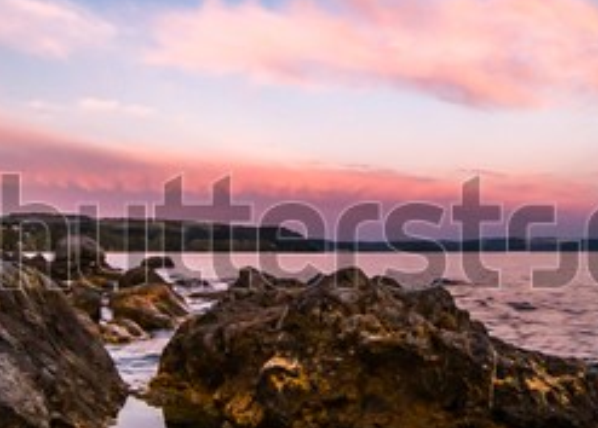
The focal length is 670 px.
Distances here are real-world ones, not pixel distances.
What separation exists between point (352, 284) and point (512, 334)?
37.3 ft

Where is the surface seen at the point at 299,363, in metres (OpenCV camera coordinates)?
(0.01, 1.66, 7.23)

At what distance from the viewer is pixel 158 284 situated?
20.9 meters

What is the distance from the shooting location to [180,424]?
24.9 feet

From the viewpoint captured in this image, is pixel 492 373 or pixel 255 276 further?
pixel 255 276

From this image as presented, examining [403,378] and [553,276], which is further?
[553,276]

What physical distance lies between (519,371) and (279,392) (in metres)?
2.72

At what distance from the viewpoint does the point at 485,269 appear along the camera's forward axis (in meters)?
76.5

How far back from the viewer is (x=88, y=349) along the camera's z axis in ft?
28.6

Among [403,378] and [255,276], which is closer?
[403,378]

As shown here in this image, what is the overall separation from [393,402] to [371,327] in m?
0.84

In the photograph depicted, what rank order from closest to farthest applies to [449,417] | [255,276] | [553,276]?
[449,417] → [255,276] → [553,276]

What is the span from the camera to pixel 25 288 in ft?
25.8

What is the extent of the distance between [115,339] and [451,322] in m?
8.86

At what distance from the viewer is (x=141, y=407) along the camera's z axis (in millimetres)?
8257

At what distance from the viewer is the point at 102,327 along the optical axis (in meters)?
15.1

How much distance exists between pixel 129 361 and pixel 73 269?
17.3 m

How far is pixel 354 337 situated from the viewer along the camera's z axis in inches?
286

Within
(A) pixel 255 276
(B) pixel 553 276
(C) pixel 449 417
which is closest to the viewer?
(C) pixel 449 417

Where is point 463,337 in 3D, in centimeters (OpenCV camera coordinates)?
(186, 140, 734)

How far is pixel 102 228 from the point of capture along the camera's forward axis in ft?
255

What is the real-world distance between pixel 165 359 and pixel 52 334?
204 cm

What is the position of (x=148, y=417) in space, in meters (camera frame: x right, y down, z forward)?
(-1.76, 2.42, 7.83)
